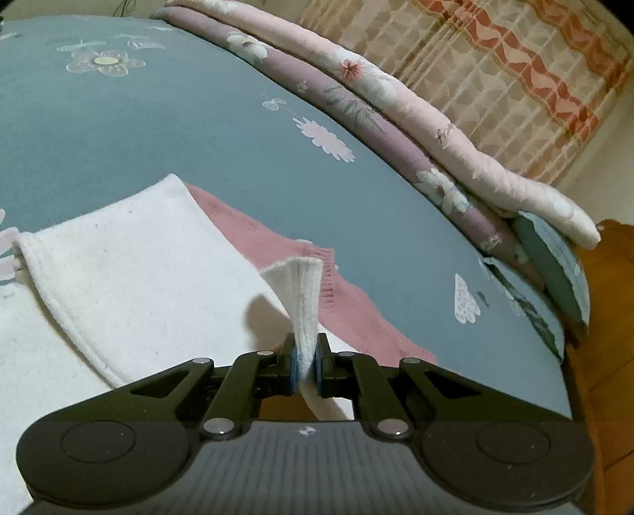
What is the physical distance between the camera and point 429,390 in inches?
2.79

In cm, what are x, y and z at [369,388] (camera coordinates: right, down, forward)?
(1.7, 3.1, 7.5)

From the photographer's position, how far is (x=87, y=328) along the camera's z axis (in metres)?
0.121

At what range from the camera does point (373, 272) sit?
32.4 cm

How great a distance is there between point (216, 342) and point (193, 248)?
72 mm

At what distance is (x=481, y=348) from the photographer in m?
0.365

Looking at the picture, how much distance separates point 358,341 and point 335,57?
0.831 meters

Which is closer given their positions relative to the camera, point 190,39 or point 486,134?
point 190,39

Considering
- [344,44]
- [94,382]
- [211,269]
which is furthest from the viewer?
[344,44]

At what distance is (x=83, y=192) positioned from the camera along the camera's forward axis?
0.594ft

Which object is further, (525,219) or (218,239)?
(525,219)

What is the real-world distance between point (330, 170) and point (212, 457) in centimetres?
45.4

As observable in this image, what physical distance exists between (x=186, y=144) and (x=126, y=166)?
90 millimetres

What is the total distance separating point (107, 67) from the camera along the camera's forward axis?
1.045 ft

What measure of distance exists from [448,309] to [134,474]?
40.5cm

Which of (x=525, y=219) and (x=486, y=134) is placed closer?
(x=525, y=219)

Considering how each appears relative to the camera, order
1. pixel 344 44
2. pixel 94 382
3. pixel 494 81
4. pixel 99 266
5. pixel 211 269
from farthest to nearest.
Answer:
pixel 344 44 → pixel 494 81 → pixel 211 269 → pixel 99 266 → pixel 94 382

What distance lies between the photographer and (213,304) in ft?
0.586

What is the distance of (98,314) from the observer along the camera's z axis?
0.424ft

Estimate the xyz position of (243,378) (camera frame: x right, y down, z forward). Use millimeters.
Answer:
(-19, 31, 81)

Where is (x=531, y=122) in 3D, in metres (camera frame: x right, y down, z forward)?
(1.574, -1.064, 1.426)

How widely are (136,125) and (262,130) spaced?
0.678ft

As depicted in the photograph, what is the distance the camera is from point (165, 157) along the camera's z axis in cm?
26.1
